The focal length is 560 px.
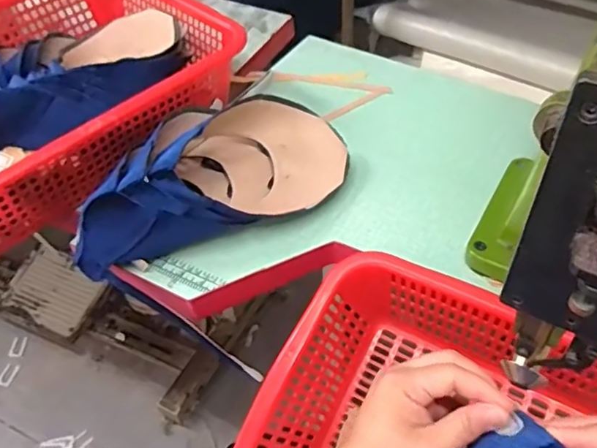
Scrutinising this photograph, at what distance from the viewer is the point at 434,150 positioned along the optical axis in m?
0.725

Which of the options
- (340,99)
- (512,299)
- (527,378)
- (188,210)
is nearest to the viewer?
(512,299)

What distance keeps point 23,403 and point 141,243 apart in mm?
932

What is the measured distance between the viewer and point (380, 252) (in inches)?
23.39

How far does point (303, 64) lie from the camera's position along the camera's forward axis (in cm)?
84.3

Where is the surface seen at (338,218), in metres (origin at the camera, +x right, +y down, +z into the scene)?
(0.048, -0.007, 0.638)

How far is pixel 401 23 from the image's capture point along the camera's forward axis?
1.547 metres

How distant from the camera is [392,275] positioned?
592 millimetres

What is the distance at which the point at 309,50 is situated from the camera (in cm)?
86.7

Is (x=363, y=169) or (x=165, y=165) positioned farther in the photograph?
(x=363, y=169)

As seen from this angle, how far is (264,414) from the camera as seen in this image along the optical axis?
562 millimetres

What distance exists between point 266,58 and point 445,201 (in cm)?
39.4

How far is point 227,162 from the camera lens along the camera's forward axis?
66.5cm

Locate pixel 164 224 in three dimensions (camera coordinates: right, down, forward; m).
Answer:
(-0.129, -0.001, 0.577)

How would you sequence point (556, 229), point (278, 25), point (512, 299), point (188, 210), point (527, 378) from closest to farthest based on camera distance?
point (556, 229) < point (512, 299) < point (527, 378) < point (188, 210) < point (278, 25)

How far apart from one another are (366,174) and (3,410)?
1049 mm

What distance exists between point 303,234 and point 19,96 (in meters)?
0.318

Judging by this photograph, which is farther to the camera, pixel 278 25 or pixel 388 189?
pixel 278 25

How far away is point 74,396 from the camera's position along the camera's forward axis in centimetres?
131.8

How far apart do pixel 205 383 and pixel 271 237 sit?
2.466 feet

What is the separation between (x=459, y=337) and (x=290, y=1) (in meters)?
1.405

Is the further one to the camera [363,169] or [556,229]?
[363,169]

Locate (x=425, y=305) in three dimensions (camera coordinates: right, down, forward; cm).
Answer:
(14.1, 8.9, 60.7)
